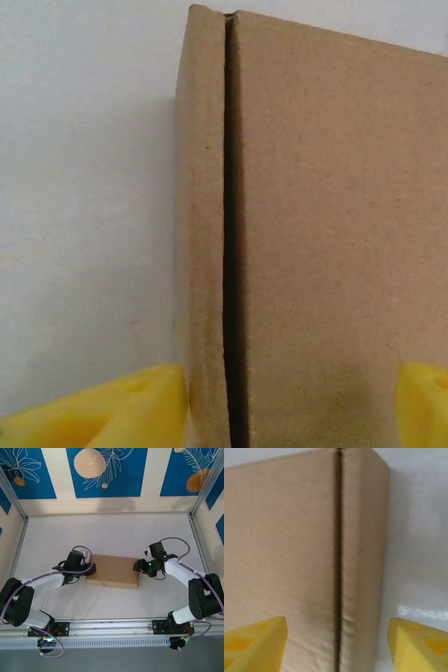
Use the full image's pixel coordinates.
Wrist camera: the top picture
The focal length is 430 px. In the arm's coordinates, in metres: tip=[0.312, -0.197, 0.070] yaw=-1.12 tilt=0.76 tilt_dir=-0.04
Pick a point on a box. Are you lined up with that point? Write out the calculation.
Box: at (391, 206)
Spot straight below the gripper: (287, 383)
Offset right in the picture ≈ 0.030 m
Offset up in the picture ≈ 0.043 m
Picture right, in the arm's axes = (cos(yaw), sin(yaw)) = (cos(-1.12), sin(-1.12)) = (0.436, -0.900)
Picture up, in the arm's axes = (-sin(yaw), cos(yaw)) = (0.900, 0.436)
Move = offset right × picture right + offset up × picture up = 0.030 × (0.436, -0.900) + 0.043 × (0.900, 0.436) = (0.052, -0.008) m
Target = tip + move = (0.312, -0.197) + (0.052, -0.008) = (0.364, -0.205) m
Distance to move = √(0.052² + (-0.008)²) = 0.053 m
Lined up (within 0.02 m)? 0.053 ≥ 0.02, so no
